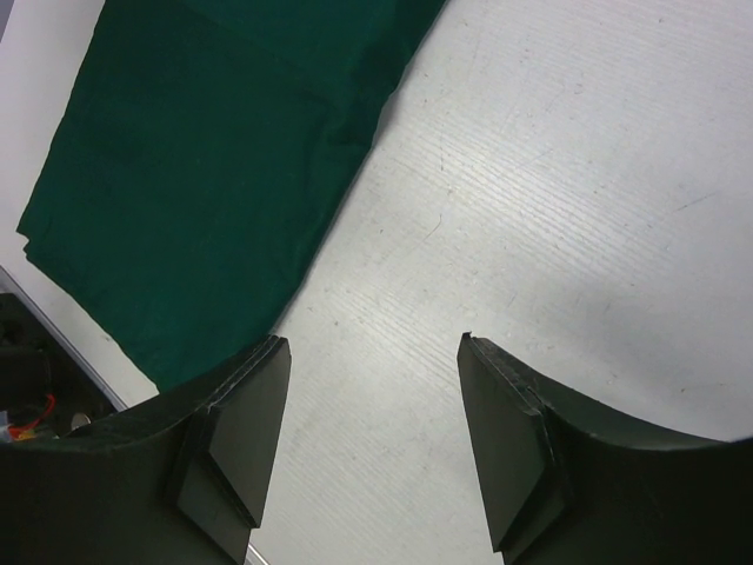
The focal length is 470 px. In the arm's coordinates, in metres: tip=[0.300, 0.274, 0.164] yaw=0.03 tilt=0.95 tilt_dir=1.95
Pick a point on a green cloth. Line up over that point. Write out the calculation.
Green cloth: at (210, 147)
Going straight down, the gripper lands at: (475, 310)
Error right in the image ≈ -0.220 m
Error up in the image ≈ 0.128 m
Image right, in the arm's axes = (cos(yaw), sin(yaw)) = (cos(0.03), sin(0.03)) = (1.000, 0.030)
Image up, in the arm's axes = (-sin(yaw), cos(yaw)) = (-0.030, 1.000)
Move = error right · image right + error up · image up = -0.220 · (1.000, 0.030) + 0.128 · (-0.030, 1.000) = (-0.224, 0.121) m
Goal = tip + move = (0.300, 0.274) + (-0.224, 0.121) = (0.076, 0.395) m
Distance to move = √((-0.224)² + 0.121²) = 0.255 m
Lined up before the move (within 0.02 m)? 0.255 ≥ 0.02, so no
